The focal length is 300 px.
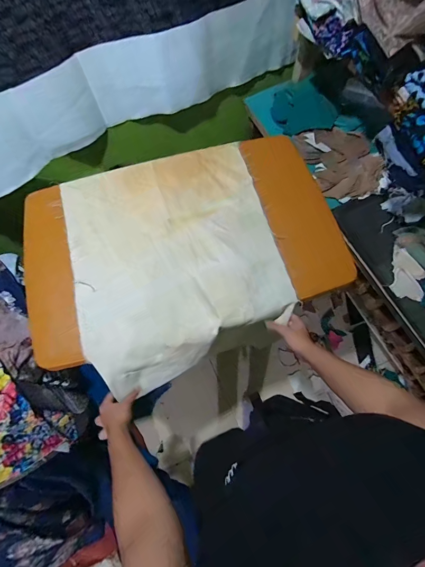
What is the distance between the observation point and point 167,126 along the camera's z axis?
109.2cm

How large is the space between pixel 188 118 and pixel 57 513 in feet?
4.34

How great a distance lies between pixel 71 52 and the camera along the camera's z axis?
75.5 centimetres

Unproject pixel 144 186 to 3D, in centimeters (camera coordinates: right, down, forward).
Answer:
(-18.1, -25.7, 79.2)

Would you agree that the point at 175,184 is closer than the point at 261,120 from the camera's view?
Yes

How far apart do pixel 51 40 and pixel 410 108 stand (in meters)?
0.81

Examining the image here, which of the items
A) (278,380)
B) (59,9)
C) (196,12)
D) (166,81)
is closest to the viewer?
(59,9)

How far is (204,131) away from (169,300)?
0.77 meters

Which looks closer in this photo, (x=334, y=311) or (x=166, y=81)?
(x=166, y=81)

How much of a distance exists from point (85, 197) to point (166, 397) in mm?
870

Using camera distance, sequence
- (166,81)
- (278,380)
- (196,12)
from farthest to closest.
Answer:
(278,380) → (166,81) → (196,12)

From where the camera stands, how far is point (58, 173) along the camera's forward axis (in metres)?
1.07

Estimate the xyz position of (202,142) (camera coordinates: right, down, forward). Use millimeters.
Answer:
(-40, -550, 1168)

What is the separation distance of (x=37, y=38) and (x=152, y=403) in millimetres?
1217

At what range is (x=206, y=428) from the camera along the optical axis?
125.2cm

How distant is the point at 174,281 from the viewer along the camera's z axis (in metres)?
0.69

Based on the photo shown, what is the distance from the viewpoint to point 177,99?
0.99 meters

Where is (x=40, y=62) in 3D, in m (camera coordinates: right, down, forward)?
(-0.420, -0.540, 0.729)

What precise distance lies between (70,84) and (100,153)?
273 millimetres

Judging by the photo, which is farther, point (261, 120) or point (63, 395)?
point (261, 120)

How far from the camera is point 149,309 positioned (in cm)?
66.5

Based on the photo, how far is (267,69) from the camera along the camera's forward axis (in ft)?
3.47

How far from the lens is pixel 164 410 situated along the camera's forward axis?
125.2 cm
